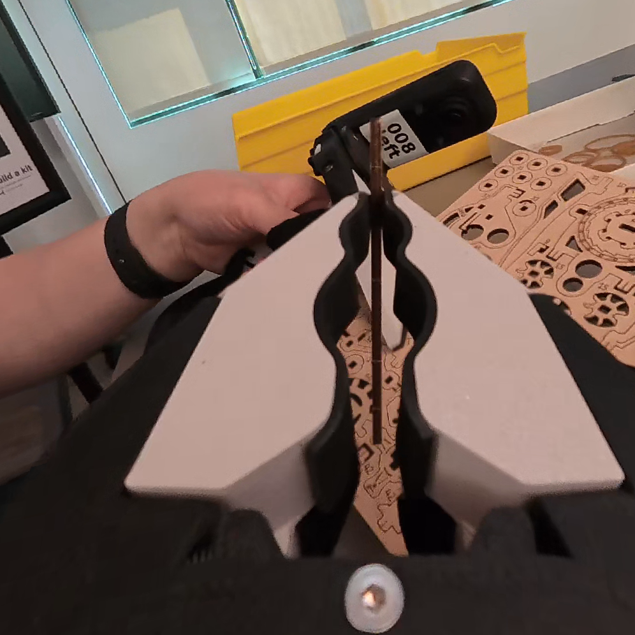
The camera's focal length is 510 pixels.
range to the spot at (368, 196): 0.129 meters.
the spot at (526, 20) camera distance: 2.613 meters.
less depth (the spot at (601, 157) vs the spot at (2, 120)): The spot at (601, 157).
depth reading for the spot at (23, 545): 0.068 meters.
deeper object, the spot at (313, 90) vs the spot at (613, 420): The spot at (313, 90).
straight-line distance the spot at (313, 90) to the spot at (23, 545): 0.612 meters.
